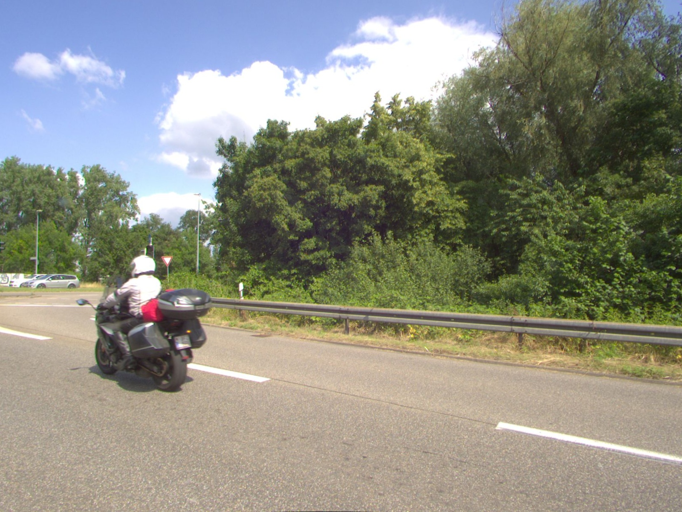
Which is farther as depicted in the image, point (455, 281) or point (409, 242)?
point (409, 242)

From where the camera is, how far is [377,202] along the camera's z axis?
23.0 metres

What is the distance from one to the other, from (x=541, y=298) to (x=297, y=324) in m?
6.66

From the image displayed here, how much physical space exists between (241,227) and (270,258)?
284 cm

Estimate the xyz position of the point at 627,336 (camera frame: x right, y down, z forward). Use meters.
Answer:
(4.81, 1.30, 7.24)

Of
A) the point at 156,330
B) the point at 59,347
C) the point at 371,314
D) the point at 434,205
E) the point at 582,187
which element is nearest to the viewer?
the point at 156,330

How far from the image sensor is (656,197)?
1180 cm

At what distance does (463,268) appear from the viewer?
19.5m

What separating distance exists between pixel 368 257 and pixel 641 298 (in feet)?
33.4

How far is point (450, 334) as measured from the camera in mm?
9736

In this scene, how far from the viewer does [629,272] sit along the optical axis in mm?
10611

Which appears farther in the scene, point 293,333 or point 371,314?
point 293,333

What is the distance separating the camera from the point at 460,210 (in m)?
24.7

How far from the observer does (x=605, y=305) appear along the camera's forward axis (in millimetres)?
10073

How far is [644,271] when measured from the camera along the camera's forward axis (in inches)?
380

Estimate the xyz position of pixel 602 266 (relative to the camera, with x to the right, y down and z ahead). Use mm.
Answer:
(6570, 268, 10837)

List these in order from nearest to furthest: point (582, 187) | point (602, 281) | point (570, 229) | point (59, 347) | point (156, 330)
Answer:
point (156, 330) < point (59, 347) < point (602, 281) < point (570, 229) < point (582, 187)

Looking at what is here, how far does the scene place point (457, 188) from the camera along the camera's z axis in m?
24.4

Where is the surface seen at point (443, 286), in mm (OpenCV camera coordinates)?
(4319, 1265, 17871)

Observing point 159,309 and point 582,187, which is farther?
point 582,187

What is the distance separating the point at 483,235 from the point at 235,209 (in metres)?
15.4

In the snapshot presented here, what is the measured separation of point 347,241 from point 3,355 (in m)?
20.3

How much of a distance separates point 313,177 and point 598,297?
1546 cm
